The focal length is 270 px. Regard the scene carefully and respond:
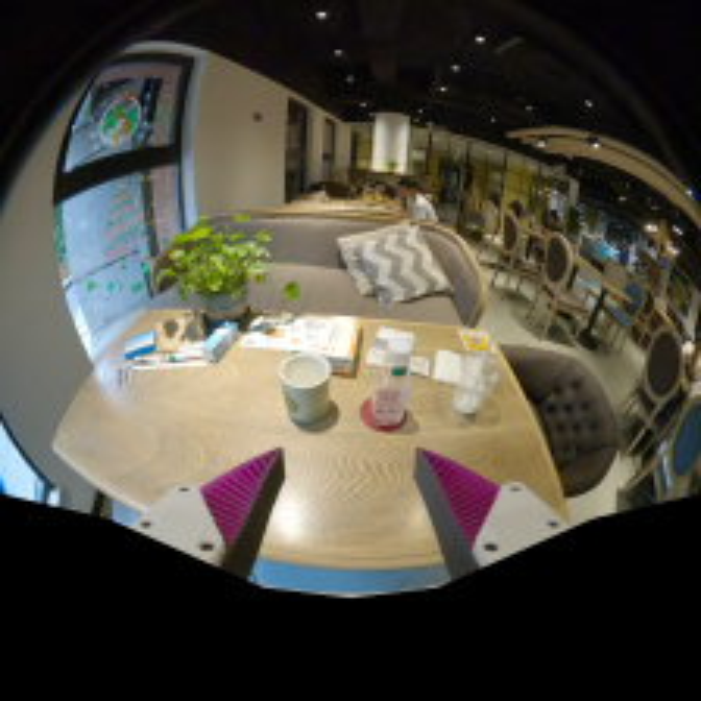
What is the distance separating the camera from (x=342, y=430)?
1.557 feet

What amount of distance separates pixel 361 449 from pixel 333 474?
0.224ft

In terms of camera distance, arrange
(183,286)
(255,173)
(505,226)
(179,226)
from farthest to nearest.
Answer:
(505,226)
(255,173)
(179,226)
(183,286)

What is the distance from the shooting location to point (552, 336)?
2.174 metres

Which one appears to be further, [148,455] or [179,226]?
[179,226]

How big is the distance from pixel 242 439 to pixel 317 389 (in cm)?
16.7

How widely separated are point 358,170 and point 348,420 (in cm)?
469.9

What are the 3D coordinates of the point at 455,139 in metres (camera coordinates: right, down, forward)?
(2.303, -4.640, 4.311)

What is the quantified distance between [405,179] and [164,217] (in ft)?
7.594

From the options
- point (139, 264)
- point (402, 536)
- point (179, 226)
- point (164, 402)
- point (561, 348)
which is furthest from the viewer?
point (561, 348)

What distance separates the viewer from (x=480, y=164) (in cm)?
453.8

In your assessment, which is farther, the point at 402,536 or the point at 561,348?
the point at 561,348

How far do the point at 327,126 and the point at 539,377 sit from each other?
5850mm

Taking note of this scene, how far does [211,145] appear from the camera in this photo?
4.648ft

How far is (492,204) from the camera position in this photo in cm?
303.9

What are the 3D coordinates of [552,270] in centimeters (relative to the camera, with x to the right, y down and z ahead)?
(180.8, -70.8, 187.5)

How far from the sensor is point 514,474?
1.306 ft

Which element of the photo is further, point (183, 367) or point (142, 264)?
point (142, 264)

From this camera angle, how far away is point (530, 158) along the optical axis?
152.93 inches

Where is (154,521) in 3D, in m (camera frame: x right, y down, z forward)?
(-0.072, 0.063, 0.063)

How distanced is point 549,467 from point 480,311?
881 millimetres

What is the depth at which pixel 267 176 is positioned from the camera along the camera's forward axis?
2545 mm

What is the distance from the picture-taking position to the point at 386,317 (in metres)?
1.210
